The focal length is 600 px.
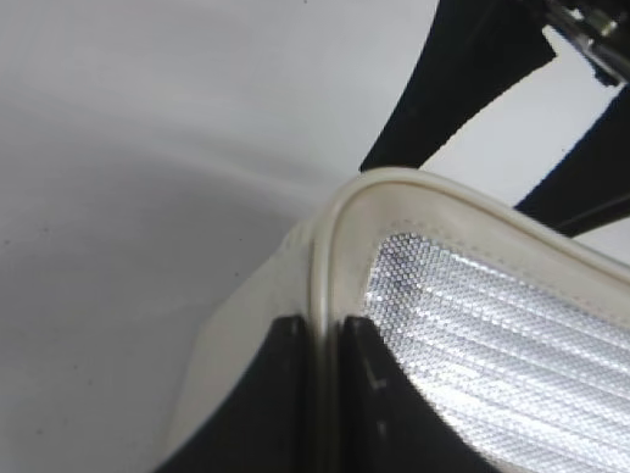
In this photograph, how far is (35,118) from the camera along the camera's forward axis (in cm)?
24.6

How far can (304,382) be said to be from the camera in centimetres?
10.0

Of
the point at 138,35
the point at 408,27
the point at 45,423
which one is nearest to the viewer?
the point at 45,423

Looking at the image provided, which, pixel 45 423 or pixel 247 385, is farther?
pixel 45 423

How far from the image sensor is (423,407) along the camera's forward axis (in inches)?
3.42

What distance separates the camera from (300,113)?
28.4 centimetres

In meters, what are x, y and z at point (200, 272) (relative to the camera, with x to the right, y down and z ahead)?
(-0.048, 0.015, 0.251)

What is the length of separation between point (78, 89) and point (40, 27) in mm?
33

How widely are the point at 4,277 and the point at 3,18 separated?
112 millimetres

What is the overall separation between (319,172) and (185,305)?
0.283 ft

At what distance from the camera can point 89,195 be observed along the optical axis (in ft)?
0.805

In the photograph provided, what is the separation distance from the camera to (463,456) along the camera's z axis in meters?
0.075

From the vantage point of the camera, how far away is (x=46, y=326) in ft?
0.753

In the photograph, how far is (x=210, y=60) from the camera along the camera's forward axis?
27.6cm

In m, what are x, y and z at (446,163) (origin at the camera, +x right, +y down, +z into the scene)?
(0.067, -0.037, 0.303)

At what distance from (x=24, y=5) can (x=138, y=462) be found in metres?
0.195

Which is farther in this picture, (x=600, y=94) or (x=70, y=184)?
(x=600, y=94)

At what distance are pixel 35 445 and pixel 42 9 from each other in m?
0.179

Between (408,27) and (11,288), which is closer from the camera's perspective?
(11,288)

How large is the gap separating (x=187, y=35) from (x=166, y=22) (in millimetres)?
11

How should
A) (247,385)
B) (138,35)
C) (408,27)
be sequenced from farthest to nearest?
(408,27) → (138,35) → (247,385)

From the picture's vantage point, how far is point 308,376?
0.106 meters

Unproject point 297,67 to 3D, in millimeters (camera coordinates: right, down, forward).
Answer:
(-8, -83, 289)
